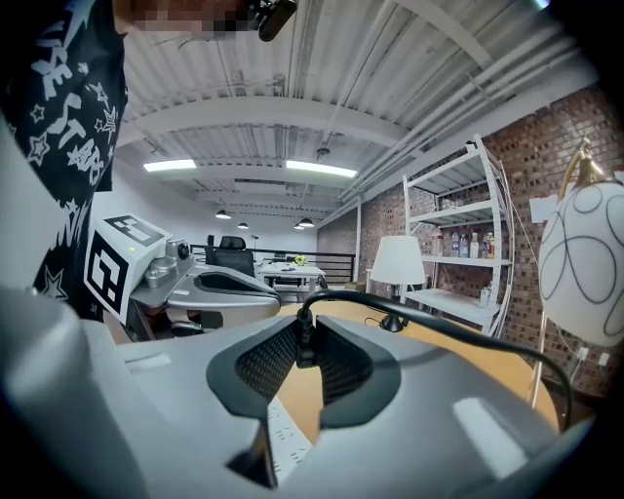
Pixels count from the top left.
1. Say whether the black plug near x=303, y=343 sits closer to the lens than the surface at x=221, y=298 does.
Yes
2. Say whether the surface at x=235, y=312 sits closer to the lens than the surface at x=426, y=245 does.
Yes
3. Say whether the surface at x=370, y=194 sits closer to the lens than the surface at x=376, y=123 does.
No
4. Say whether the surface at x=338, y=178 sits closer to the lens than the surface at x=251, y=151 does.
No
